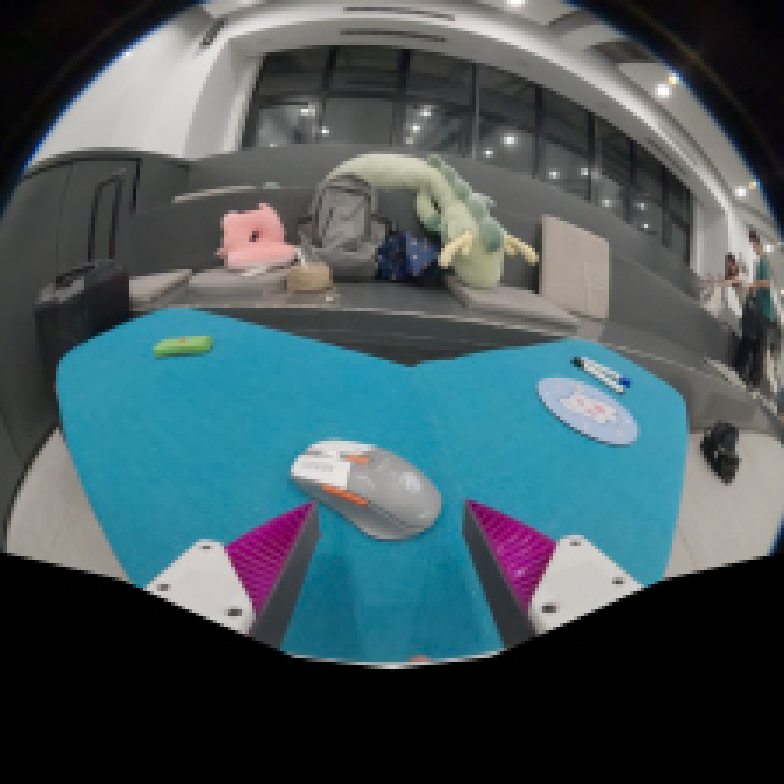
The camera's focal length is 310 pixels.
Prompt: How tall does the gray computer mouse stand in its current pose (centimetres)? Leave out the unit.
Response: 3.4

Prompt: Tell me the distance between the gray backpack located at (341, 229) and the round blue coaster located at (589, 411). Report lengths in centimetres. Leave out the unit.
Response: 101.0

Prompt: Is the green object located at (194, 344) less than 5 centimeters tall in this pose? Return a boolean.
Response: true

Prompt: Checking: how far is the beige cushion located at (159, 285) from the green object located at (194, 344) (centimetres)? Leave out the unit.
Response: 73.1

